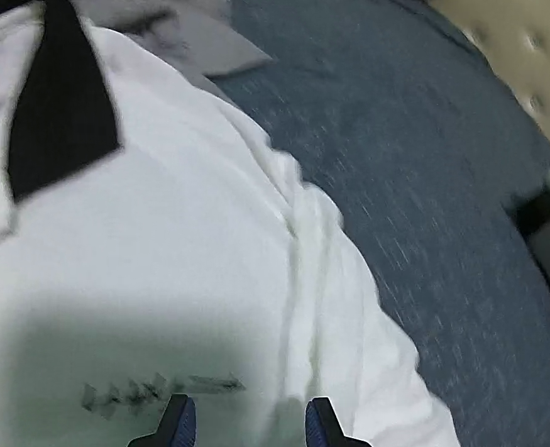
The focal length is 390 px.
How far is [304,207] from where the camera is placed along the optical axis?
0.184 m

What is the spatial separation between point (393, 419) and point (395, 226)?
130 millimetres

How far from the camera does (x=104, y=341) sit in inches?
4.33

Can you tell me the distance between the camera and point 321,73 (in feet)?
1.034

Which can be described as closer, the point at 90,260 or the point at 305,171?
the point at 90,260

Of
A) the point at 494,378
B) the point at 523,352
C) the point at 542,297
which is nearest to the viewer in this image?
the point at 494,378

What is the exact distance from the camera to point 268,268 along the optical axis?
0.507 ft

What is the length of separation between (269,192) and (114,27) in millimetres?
126

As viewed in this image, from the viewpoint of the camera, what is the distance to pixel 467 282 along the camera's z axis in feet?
0.853

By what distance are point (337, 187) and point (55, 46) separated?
0.172 meters

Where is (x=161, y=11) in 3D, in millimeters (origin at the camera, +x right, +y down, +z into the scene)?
(-65, -134, 205)

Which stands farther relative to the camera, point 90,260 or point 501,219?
point 501,219

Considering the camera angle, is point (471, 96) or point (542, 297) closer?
point (542, 297)

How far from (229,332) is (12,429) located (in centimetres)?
8.2

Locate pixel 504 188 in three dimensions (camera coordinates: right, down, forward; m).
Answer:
(0.276, -0.054, 0.408)

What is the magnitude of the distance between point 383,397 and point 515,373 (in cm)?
17.1

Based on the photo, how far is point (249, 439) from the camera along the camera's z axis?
11.4 centimetres

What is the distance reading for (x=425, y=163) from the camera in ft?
1.050

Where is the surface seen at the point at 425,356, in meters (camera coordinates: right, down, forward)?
(0.087, 0.072, 0.198)

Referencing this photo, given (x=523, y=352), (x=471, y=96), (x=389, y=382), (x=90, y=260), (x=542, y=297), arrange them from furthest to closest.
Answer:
(x=471, y=96)
(x=542, y=297)
(x=523, y=352)
(x=389, y=382)
(x=90, y=260)

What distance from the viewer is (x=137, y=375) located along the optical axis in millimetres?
110

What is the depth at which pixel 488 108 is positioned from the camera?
552mm

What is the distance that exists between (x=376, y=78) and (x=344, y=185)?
19.6 cm
